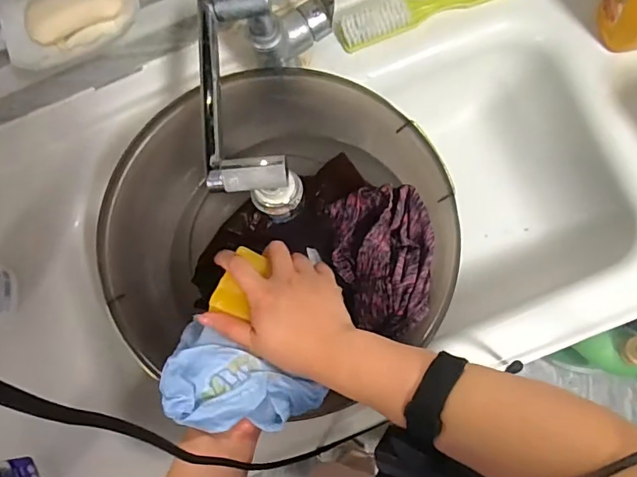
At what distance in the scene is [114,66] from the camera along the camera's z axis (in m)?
0.641

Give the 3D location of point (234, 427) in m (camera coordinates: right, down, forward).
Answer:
(-0.069, 0.155, 0.391)

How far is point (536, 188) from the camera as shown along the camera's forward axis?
66.4 cm

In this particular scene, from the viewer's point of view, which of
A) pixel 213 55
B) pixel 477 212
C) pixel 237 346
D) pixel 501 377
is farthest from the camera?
pixel 477 212

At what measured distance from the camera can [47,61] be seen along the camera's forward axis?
49.0 cm

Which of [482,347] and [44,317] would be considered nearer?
[482,347]

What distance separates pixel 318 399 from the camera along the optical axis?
421 millimetres

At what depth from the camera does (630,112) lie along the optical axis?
0.618 meters

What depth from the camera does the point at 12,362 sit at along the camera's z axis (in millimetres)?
580

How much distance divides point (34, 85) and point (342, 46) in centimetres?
37.1

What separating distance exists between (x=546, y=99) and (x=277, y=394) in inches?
19.77

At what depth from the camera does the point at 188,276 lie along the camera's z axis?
2.086ft

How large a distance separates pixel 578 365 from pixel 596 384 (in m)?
0.069

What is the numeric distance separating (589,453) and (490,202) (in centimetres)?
48.9

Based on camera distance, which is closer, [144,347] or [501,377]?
[501,377]

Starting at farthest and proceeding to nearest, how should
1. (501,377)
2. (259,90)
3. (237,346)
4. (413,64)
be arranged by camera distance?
(413,64), (259,90), (237,346), (501,377)

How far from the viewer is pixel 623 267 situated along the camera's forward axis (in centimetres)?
54.1

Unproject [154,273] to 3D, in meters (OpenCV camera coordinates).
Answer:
(-0.197, 0.044, 0.602)

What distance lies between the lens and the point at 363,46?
2.080 ft

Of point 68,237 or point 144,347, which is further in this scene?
point 68,237

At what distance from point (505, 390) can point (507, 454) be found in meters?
0.041

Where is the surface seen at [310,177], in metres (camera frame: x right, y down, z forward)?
(-0.009, -0.075, 0.622)

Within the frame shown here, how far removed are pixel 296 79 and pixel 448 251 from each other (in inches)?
10.38
